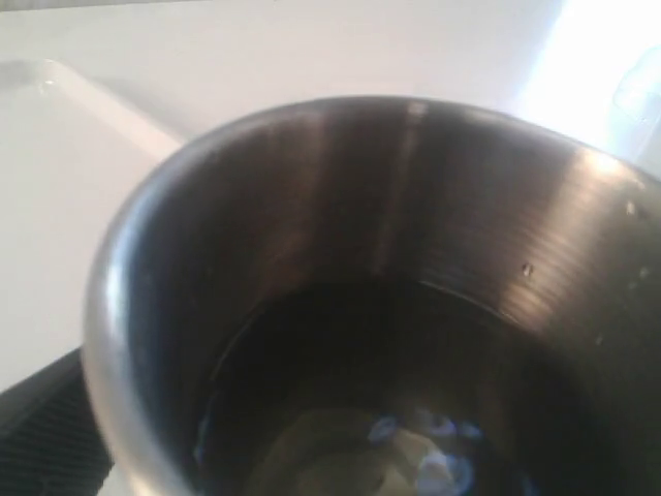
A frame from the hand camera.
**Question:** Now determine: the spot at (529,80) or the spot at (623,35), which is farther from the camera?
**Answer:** spot at (623,35)

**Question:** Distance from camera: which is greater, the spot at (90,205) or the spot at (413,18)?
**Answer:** spot at (413,18)

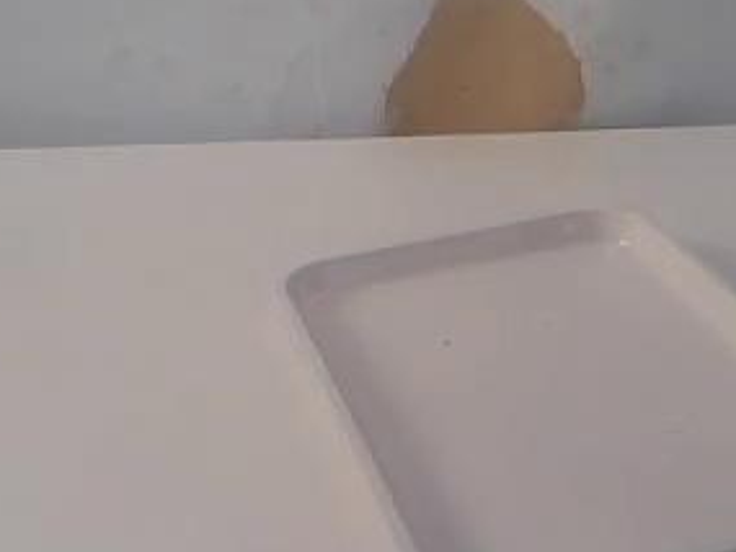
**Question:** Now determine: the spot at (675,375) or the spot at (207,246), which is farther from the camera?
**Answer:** spot at (207,246)

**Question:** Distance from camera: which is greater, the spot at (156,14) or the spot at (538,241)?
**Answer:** spot at (156,14)

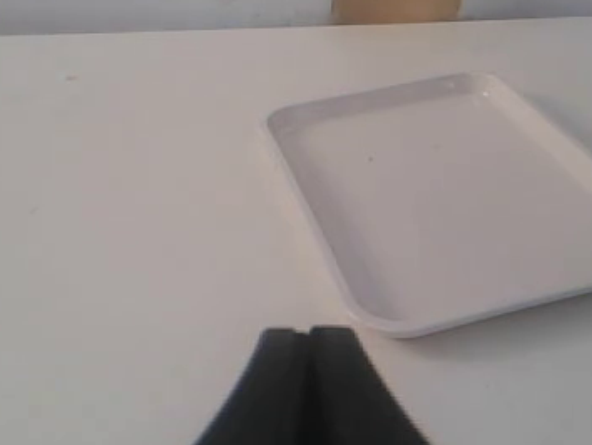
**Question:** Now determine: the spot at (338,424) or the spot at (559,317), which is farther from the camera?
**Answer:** spot at (559,317)

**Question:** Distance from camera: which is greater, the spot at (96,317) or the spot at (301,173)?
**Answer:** spot at (301,173)

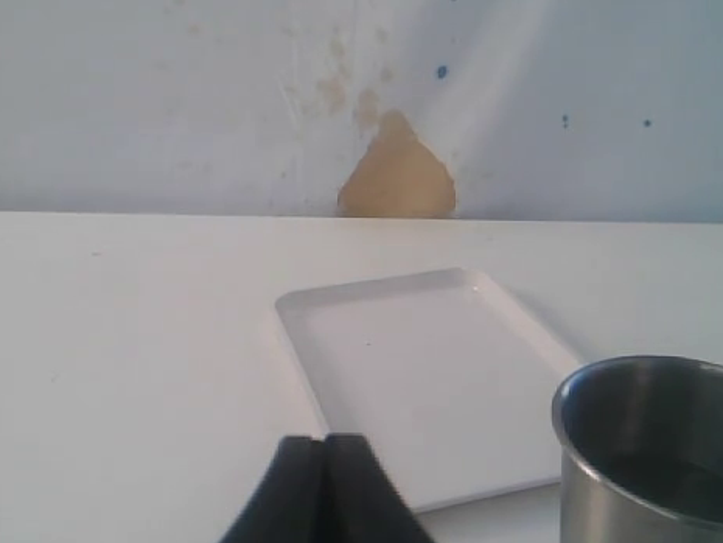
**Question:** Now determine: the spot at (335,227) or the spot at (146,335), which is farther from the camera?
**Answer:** spot at (335,227)

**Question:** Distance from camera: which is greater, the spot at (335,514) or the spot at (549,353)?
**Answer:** spot at (549,353)

